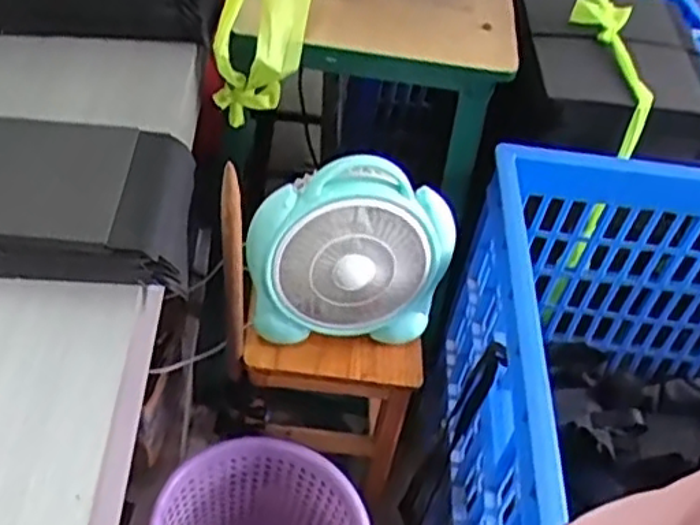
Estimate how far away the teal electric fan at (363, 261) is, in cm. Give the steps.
Edges: (245, 249), (454, 249)
True span ~ 25.2 cm
Apparent span = 454 - 245 = 209 px
Focal length ~ 770 px
Depth = focal length * true span / apparent span = 770 * 25.2 / 209 = 92.8 cm
